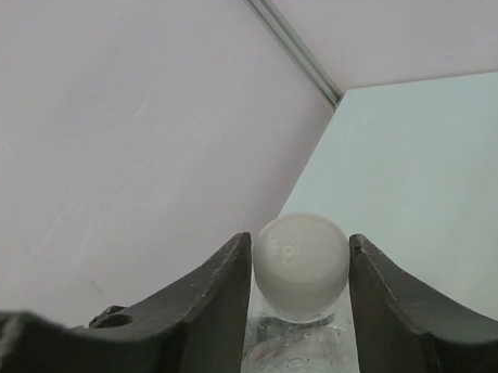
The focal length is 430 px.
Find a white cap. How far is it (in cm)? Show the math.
Location: (299, 262)
Edges: (301, 213), (301, 322)
Span in the image = 322 - 213 = 109 px
True span ≈ 3.6 cm
Depth = focal length × true span / span in the image = 430 × 3.6 / 109 = 14.2 cm
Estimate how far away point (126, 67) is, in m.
0.69
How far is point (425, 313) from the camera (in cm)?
8.0
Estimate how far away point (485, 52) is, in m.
0.71
